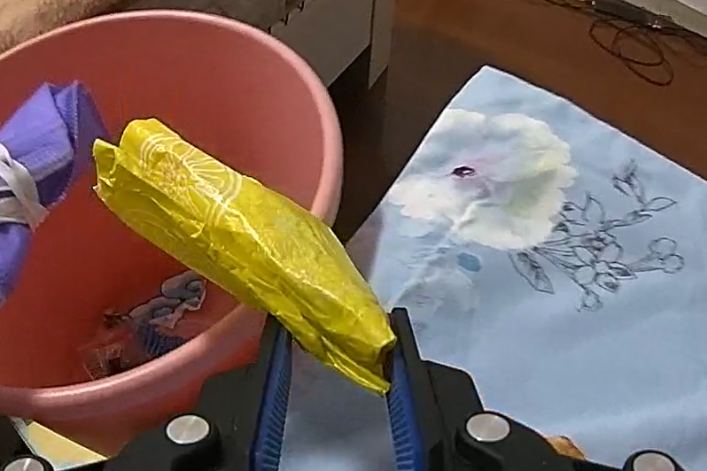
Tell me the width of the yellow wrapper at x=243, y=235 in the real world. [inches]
1.0 in
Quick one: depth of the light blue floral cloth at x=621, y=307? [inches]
8.3 in
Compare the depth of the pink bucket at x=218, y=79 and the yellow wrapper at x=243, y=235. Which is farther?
The pink bucket
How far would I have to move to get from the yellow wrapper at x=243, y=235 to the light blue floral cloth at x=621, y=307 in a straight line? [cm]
17.7 cm
